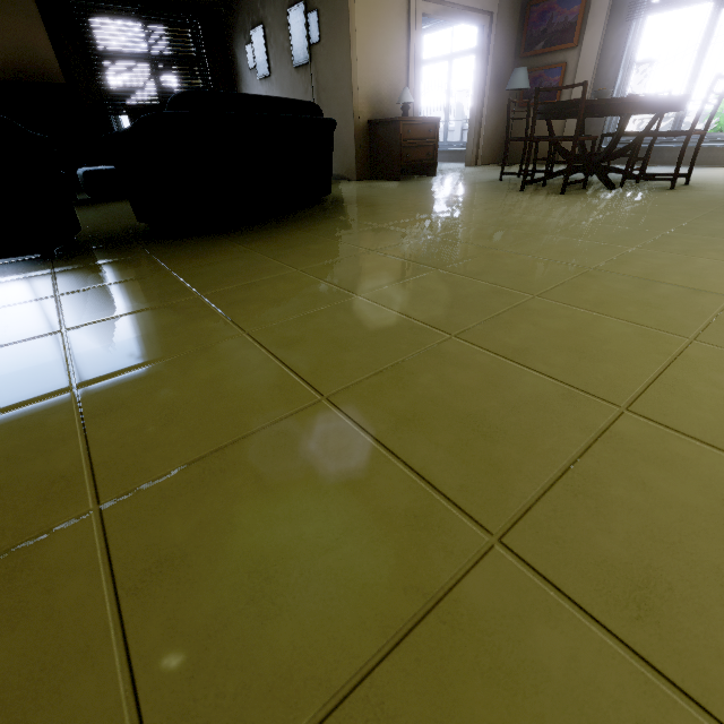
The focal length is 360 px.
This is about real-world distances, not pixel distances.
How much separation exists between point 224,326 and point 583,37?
8084 mm

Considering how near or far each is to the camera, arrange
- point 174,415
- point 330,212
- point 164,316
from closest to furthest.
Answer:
point 174,415
point 164,316
point 330,212

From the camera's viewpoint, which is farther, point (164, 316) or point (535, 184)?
point (535, 184)

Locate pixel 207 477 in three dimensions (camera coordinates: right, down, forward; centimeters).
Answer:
(-31, 23, 72)

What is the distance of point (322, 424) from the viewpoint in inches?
33.0

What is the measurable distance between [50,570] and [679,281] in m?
2.15

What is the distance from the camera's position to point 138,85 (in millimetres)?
6645

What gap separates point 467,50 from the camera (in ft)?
24.5

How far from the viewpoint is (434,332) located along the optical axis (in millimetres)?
1211

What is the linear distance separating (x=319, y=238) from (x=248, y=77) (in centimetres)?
697

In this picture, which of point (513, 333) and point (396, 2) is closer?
point (513, 333)

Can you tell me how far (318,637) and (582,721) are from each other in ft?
1.03

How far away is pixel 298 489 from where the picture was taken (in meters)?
0.69

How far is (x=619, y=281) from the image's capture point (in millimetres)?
1537

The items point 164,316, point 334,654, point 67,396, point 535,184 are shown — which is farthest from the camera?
point 535,184

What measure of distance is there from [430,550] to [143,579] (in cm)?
44

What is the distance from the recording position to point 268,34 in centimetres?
617

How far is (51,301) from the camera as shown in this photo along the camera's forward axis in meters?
1.62

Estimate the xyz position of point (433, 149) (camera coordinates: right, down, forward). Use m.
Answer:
(1.12, -3.30, 5.64)

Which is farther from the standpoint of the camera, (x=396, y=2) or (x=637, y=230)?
(x=396, y=2)

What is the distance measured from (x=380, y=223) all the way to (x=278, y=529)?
102 inches

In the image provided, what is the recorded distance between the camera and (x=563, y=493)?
0.65 metres

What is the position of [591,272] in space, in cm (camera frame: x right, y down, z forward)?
(104, -41, 165)
